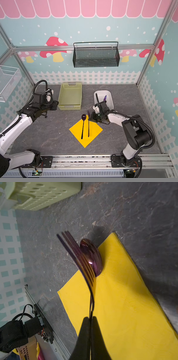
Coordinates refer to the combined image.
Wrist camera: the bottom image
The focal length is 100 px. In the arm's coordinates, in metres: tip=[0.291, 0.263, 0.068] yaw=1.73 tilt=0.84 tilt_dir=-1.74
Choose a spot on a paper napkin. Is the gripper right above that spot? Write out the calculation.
Paper napkin: pixel (128, 305)
Where the gripper would land: (119, 301)
Offset right in the picture ≈ 0.012 m
Offset up in the picture ≈ 0.000 m
Picture right, in the arm's axes = (cos(yaw), sin(yaw)) = (cos(1.73), sin(1.73)) = (-0.159, 0.987)
Picture up, in the arm's axes = (-sin(yaw), cos(yaw)) = (-0.987, -0.159)
Move = offset right · picture right + offset up · picture up = 0.012 · (-0.159, 0.987) + 0.000 · (-0.987, -0.159) = (-0.002, 0.012) m
New position = tip + move = (0.291, 0.263) + (-0.002, 0.012) = (0.289, 0.275) m
Distance to move = √((-0.002)² + 0.012²) = 0.012 m
Lined up (within 0.02 m)? 0.012 < 0.02, so yes
